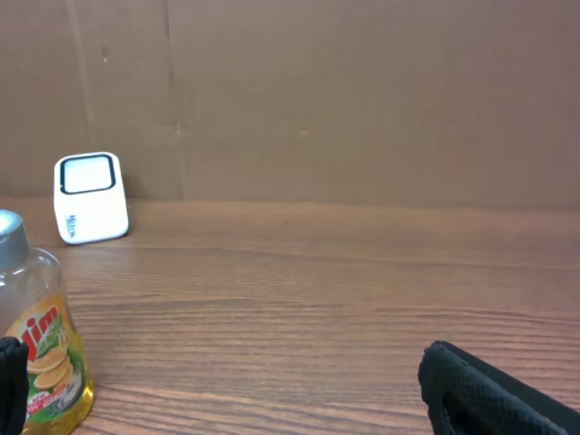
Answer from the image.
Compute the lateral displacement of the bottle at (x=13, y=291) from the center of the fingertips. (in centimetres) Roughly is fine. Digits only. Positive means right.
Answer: -13
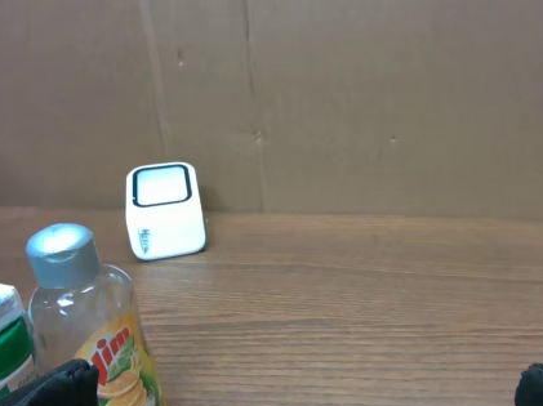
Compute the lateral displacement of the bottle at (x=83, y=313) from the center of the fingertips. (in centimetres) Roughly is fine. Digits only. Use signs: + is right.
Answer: -13
